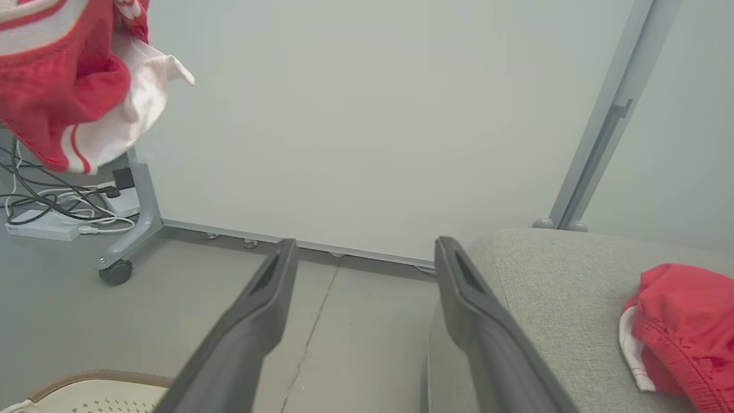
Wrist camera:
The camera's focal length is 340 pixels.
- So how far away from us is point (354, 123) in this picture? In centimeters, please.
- 69.1 centimeters
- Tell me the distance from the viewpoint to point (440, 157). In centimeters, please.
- 70.2 centimeters
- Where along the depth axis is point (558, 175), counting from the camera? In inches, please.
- 27.2 inches
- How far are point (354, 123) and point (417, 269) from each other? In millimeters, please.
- 439 millimeters
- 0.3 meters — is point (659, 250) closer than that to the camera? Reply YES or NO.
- NO
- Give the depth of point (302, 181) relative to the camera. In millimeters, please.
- 764 millimeters
